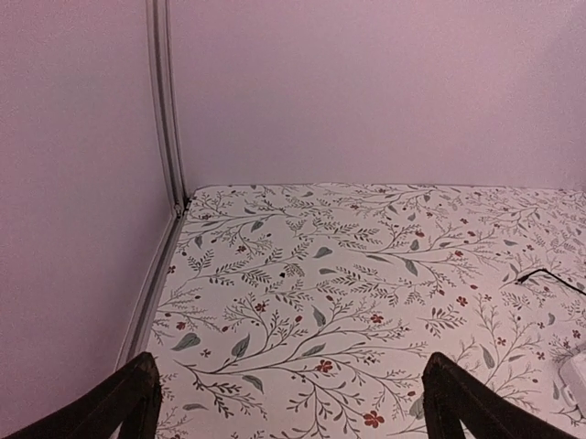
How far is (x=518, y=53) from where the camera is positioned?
473 mm

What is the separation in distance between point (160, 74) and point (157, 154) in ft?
0.461

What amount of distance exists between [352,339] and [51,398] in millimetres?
311

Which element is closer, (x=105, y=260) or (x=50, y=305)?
(x=50, y=305)

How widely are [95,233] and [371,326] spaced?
332 millimetres

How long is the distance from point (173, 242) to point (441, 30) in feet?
1.980

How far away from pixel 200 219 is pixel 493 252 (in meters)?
0.501

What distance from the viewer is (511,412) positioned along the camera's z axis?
5.2cm

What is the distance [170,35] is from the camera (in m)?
0.442

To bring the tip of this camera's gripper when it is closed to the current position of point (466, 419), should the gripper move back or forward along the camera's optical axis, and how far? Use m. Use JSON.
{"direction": "back", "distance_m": 0.030}

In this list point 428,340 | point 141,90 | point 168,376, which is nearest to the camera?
point 168,376

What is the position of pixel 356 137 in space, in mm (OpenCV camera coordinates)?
(127, -147, 574)

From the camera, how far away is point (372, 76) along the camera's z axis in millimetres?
509

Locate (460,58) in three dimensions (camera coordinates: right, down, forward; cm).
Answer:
(32.7, -30.2, 48.7)

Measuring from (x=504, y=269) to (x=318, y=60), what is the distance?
1.522 ft

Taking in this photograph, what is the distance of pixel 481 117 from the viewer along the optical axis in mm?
555

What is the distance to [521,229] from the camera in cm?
50.3

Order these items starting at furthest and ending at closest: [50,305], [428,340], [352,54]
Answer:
[352,54] > [428,340] > [50,305]

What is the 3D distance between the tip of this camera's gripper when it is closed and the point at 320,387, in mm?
218

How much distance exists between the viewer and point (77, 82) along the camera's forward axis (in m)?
0.248

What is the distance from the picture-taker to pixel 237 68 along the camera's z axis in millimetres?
488

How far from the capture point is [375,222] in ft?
1.682

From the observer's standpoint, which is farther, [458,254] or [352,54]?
[352,54]

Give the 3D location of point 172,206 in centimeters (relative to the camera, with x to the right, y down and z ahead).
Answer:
(-23.2, -1.7, 58.9)

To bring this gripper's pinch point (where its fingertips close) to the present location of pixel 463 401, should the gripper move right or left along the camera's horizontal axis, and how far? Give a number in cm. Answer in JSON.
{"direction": "right", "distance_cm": 4.7}

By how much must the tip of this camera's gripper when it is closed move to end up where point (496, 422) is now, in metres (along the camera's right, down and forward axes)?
(0.048, -0.004, -0.042)

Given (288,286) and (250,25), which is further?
(250,25)
